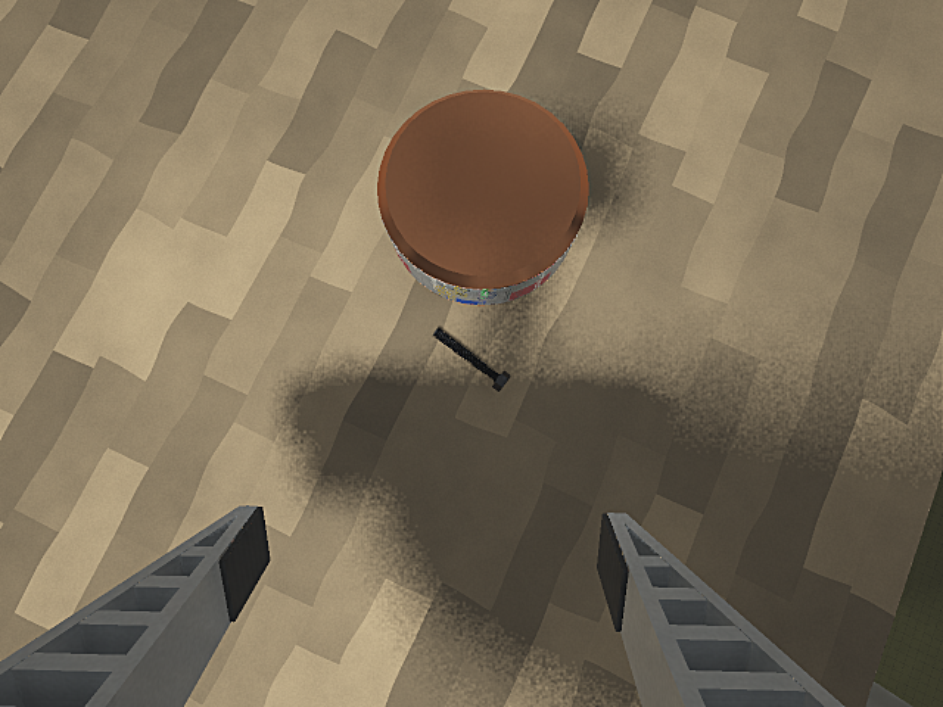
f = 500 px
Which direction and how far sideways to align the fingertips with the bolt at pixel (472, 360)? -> right: 0.2 inches
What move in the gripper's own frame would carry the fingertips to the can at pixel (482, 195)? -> right: 0.4 inches, then up: 2.6 inches, then forward: 4.7 inches
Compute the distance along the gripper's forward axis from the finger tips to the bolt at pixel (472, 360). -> 4.7 inches
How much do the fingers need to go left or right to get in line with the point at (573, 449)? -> right: 2.0 inches
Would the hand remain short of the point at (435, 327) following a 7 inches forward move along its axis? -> no
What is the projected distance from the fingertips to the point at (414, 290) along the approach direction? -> 5.4 inches
